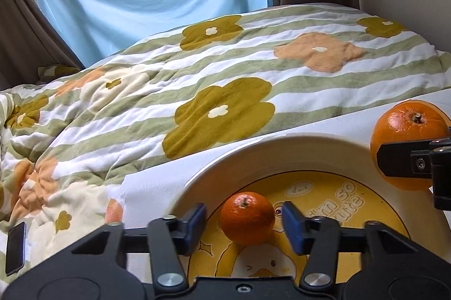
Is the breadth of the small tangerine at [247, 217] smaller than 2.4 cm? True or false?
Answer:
False
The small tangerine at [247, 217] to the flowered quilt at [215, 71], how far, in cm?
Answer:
That's roughly 63.4 cm.
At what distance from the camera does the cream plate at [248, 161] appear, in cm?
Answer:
Looks like 19.2 cm.
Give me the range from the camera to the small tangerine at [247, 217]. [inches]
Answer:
6.0 in, roughly.
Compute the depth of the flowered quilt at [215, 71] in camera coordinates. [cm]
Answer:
That's 71.3 cm.
